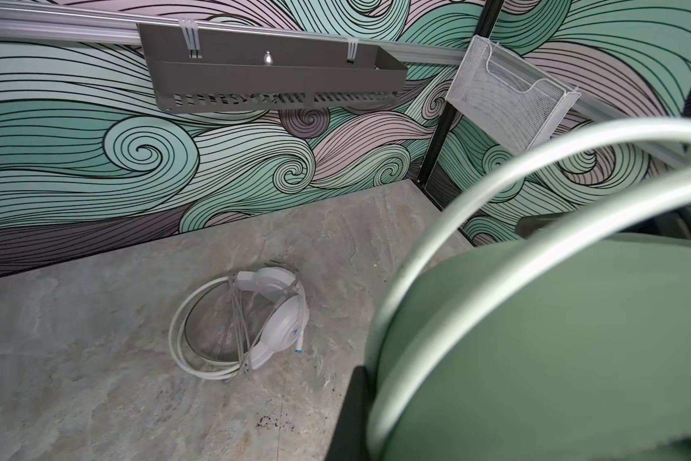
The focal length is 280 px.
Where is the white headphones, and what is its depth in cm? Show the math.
Pixel: (274, 282)
Opposite edges: (169, 347), (305, 299)
Span in pixels = √((305 − 169)² + (347 − 299)²) = 144 px
True span ≈ 24.3 cm
Distance from the camera = focal length × true span / span in pixels = 280 × 24.3 / 144 = 47.2 cm
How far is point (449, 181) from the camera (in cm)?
93.8
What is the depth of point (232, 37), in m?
0.437
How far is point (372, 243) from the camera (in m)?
0.736
